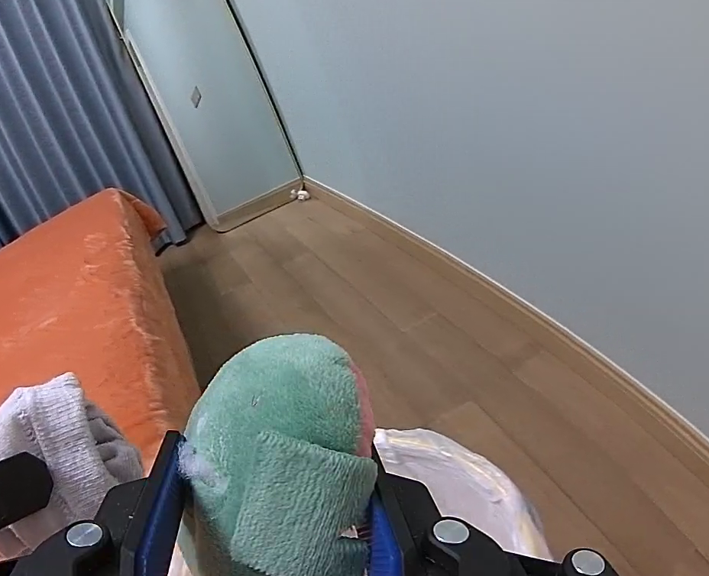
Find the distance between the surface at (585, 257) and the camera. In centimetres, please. 86.2 centimetres from the camera.
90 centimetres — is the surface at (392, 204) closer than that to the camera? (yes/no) no
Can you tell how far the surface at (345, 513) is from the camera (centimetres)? Somewhere near 8.4 centimetres.
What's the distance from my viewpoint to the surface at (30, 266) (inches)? About 40.0 inches from the camera.
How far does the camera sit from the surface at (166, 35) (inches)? About 66.8 inches from the camera.
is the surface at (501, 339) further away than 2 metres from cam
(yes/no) no
